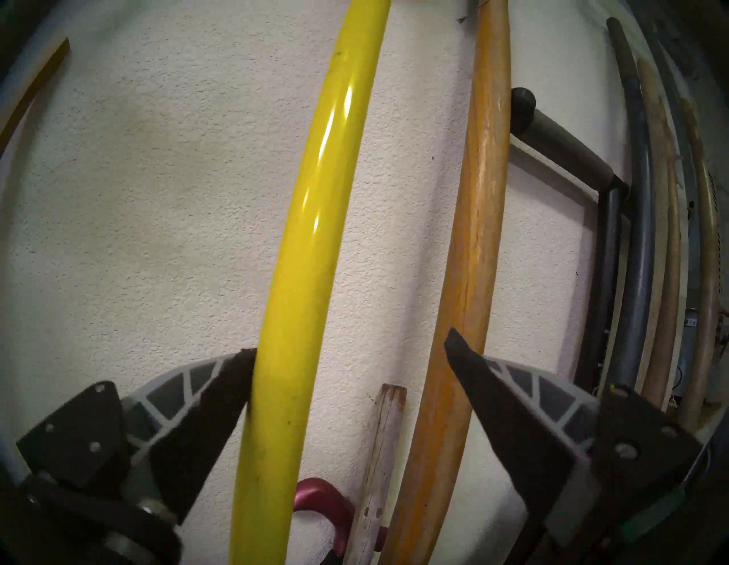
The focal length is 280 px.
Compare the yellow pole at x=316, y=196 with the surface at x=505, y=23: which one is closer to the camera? yellow pole at x=316, y=196
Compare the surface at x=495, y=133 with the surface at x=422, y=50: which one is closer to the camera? surface at x=495, y=133
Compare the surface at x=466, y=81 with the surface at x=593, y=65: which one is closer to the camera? surface at x=466, y=81
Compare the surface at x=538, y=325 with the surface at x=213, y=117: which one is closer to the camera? surface at x=213, y=117
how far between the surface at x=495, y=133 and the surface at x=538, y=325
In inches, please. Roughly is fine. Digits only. 8
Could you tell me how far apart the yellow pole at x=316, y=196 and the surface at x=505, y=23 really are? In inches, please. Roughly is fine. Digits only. 12
